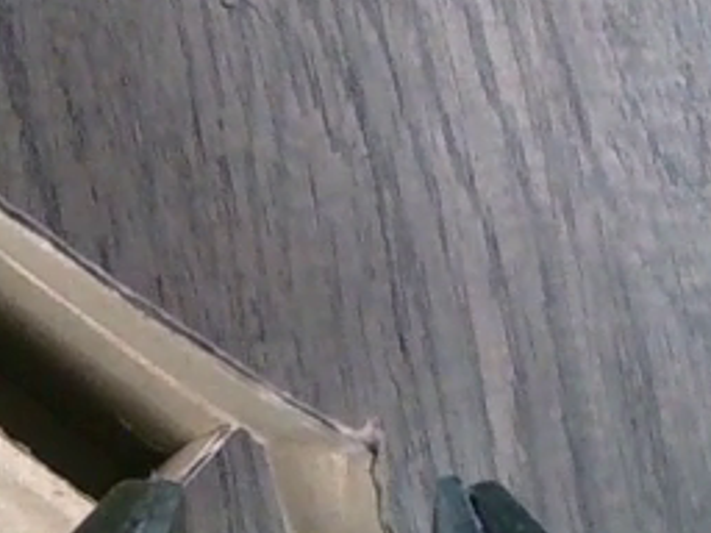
does the surface at x=476, y=204 exceed 4.7 inches in distance from the camera
yep
Depth estimate for the surface at x=581, y=73, please.
That's 9.6 inches.
What distance separates the surface at x=412, y=378 from the camera?
9.0 inches, roughly.
What's the camera depth reading for the surface at x=181, y=276?
Somewhere near 8.7 inches.
Can you tell how far the surface at x=704, y=129 is from the camera?
Approximately 9.8 inches.
What distance separates the surface at x=181, y=276 from the surface at x=476, y=204?
I'd say 2.6 inches.
Where along the depth axis is the surface at x=573, y=267, counting from the camera?
9.4 inches, roughly.
Under 20 inches from the camera, the surface at x=373, y=359?
yep
